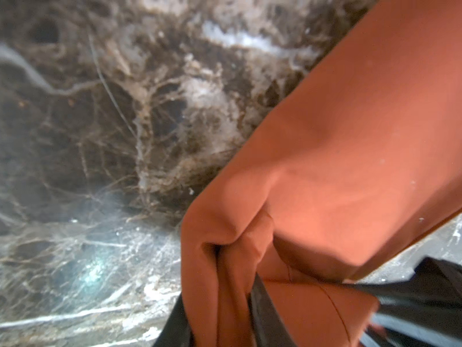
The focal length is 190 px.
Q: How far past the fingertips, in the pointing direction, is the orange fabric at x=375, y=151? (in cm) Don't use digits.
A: two centimetres
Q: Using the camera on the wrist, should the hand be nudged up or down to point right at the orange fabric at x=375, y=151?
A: up
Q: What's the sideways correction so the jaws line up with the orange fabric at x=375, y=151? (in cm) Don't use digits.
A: seven centimetres to the right
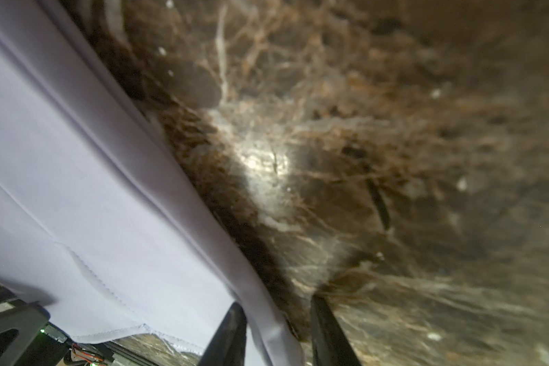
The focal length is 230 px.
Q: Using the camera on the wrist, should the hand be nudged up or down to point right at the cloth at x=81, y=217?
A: up
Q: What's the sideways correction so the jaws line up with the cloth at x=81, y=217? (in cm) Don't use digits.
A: eight centimetres to the left
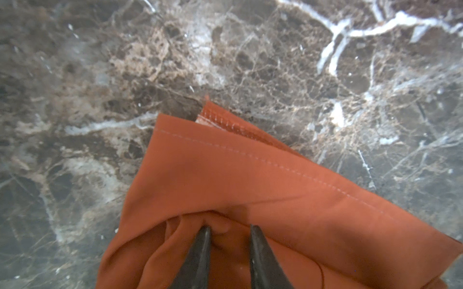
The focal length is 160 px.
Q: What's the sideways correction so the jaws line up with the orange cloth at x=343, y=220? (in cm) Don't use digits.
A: eight centimetres to the right
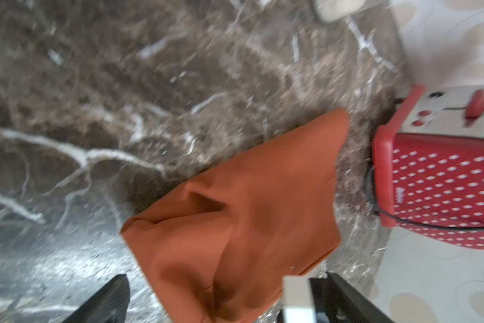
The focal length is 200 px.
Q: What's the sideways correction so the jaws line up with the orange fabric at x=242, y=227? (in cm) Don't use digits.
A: two centimetres to the right
